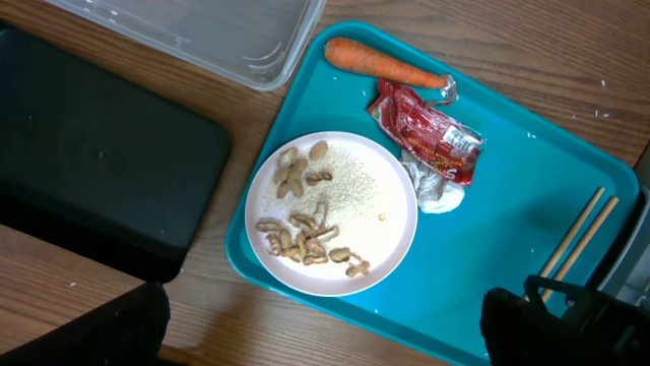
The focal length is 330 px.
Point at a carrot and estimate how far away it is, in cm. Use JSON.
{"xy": [350, 55], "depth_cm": 31.7}
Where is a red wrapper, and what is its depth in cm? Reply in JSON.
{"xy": [428, 132], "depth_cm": 34.6}
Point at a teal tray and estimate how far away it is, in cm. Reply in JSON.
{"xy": [483, 244], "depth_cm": 39.3}
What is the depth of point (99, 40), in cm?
33.2
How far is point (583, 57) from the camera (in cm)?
35.4
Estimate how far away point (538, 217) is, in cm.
38.9
